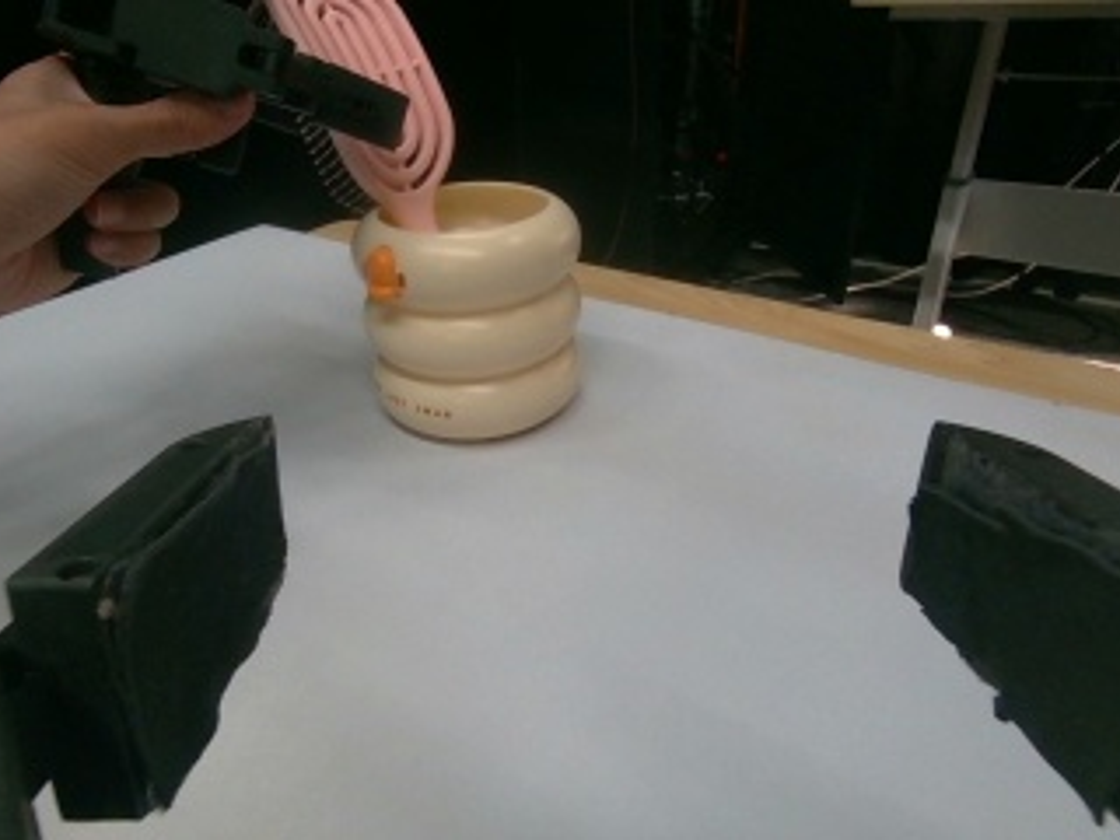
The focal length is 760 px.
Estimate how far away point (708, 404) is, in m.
0.373
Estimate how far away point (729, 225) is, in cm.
208.2
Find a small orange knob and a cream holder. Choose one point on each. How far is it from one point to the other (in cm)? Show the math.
Small orange knob: at (379, 267), depth ≈ 31.1 cm
Cream holder: at (474, 292), depth ≈ 31.0 cm
Difference across the image ≈ 4.0 cm
Depth difference = 31.1 − 31.0 = 0.1 cm
Straight-line distance = √(difference across the image² + depth difference²) = √(4.0² + 0.1²) = 4.0 cm
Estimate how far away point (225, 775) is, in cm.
21.5
